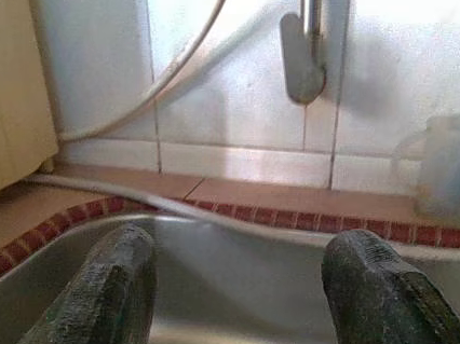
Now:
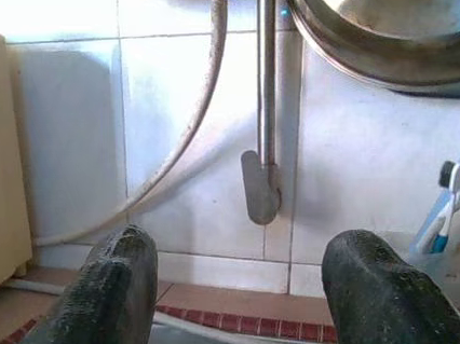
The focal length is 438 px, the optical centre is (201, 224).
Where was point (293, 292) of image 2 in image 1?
[335, 186]
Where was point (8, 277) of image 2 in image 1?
[33, 172]
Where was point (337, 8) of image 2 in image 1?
out of view
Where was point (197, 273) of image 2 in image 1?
[230, 166]
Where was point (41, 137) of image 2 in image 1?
[58, 18]
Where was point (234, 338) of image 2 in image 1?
[268, 232]
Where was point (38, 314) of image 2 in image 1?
[64, 207]
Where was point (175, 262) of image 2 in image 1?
[206, 155]
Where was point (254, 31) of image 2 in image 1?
out of view
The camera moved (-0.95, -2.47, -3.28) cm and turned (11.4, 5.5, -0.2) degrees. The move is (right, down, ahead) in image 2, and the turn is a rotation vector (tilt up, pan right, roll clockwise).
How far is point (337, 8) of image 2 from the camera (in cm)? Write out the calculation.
In image 1: out of view, so can't triangulate
Depth ≈ 34.7 cm
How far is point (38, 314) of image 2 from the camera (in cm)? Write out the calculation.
In image 1: (64, 207)
Lens distortion: small
Corrected for the turn = (64, 207) rotated by (-11.4, -5.5, 0.2) degrees = (14, 295)
Parallax in x = 14 - 38 = -24 px
Pixels from centre = 14 - 201 = -187 px
Depth = (focal length * move right - pixels from centre * move ahead) / parallax = (438 * (-0.95) - (-187) * (-3.28)) / (-24) = (-416.1 - 613.36) / (-24) = -1029.46 / (-24) = 42.9 cm
